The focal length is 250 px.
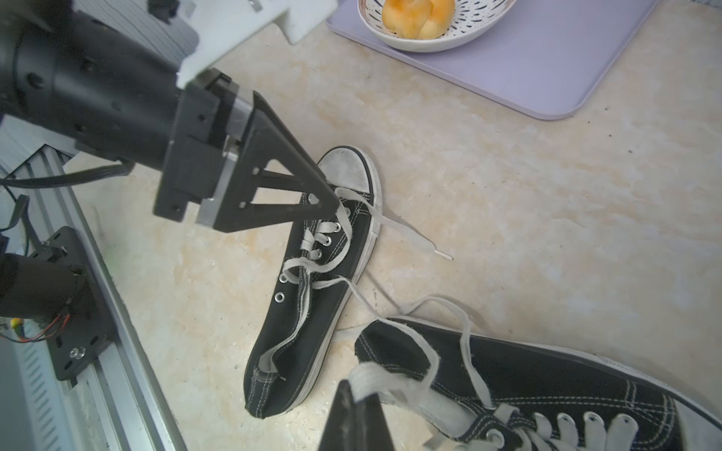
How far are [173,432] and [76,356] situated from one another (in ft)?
0.463

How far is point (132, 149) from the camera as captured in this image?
0.131m

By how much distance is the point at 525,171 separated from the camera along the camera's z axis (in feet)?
0.834

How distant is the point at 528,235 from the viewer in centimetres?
23.5

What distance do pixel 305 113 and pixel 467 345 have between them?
1.047ft

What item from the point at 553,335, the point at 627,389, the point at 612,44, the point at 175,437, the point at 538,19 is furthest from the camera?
the point at 538,19

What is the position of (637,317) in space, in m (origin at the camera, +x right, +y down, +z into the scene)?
(0.221, 0.057, 0.198)

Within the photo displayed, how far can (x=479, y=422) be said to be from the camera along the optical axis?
15.9 centimetres

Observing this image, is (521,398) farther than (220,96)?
Yes

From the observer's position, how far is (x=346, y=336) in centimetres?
23.9

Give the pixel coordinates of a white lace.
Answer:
[367, 377]

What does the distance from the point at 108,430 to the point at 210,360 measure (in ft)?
0.392

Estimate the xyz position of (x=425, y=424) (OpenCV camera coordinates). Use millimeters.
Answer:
(56, 140, 204)

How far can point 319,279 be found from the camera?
0.783ft

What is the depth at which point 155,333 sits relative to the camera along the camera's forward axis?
0.284 m

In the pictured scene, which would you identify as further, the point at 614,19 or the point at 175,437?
the point at 614,19

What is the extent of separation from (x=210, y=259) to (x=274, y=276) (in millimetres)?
89

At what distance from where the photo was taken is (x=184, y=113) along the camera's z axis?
11.5cm
